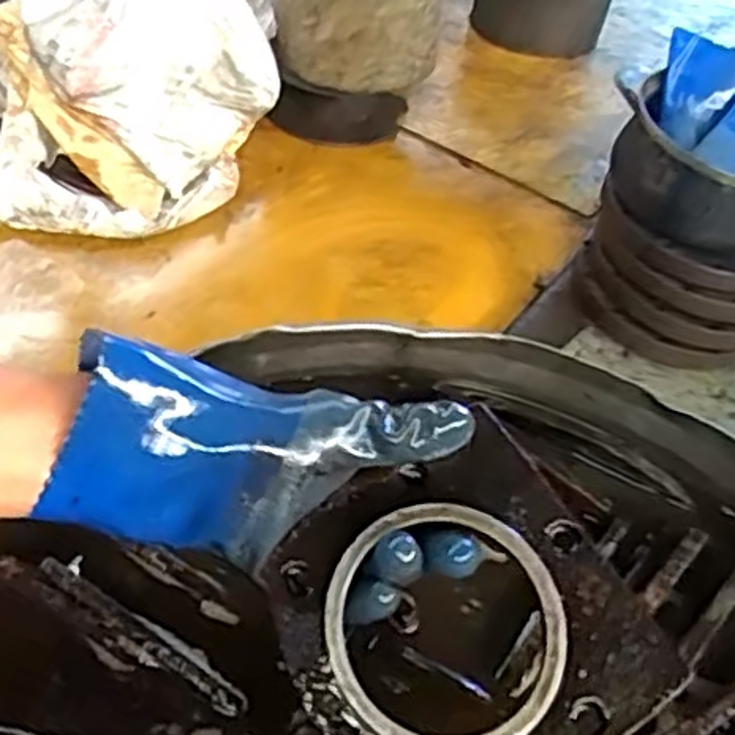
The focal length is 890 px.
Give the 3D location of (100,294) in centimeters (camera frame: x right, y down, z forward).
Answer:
(-38.8, -10.7, 125.4)

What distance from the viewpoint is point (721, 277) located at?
1.098 meters

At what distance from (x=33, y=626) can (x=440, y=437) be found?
0.250 m

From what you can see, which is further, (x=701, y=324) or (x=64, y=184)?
(x=64, y=184)

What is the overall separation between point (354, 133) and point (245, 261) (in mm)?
425

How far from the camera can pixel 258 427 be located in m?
0.430

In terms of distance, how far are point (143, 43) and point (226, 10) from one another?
0.172m

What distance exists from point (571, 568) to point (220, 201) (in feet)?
3.398

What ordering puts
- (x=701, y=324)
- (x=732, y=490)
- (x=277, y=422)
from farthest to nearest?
(x=701, y=324)
(x=732, y=490)
(x=277, y=422)

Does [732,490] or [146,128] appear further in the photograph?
[146,128]

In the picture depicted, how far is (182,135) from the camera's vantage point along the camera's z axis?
1.318 m

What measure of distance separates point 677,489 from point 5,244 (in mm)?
998

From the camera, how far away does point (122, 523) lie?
0.432 meters

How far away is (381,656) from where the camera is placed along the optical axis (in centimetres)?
52.6

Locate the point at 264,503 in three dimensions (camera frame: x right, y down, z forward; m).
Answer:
(-0.051, 0.064, 0.436)

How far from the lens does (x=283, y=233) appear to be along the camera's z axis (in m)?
1.374

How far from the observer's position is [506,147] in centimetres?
152.6

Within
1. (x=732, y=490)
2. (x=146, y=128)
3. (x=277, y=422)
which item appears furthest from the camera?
(x=146, y=128)

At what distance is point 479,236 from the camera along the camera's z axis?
1380mm

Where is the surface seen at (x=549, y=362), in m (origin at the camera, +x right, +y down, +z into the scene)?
(0.124, -0.006, 0.637)

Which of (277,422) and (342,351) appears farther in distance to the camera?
(342,351)

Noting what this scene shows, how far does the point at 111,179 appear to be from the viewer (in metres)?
1.306

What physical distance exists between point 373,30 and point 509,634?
3.464 feet
